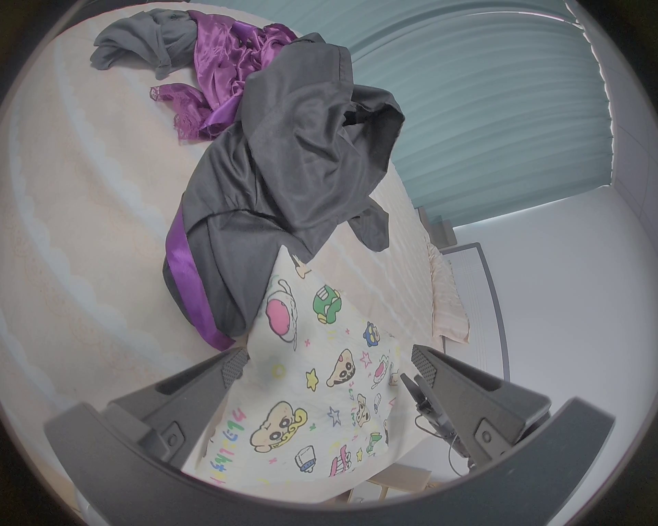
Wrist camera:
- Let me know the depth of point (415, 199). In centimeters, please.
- Maybe 158.1cm.
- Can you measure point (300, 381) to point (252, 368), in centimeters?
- Straight line: 4.7cm.
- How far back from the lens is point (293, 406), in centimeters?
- 11.7cm or so.
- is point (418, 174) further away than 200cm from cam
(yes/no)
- no
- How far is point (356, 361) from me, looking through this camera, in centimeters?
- About 21.9cm from the camera.
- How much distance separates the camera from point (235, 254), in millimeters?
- It's about 134mm away.
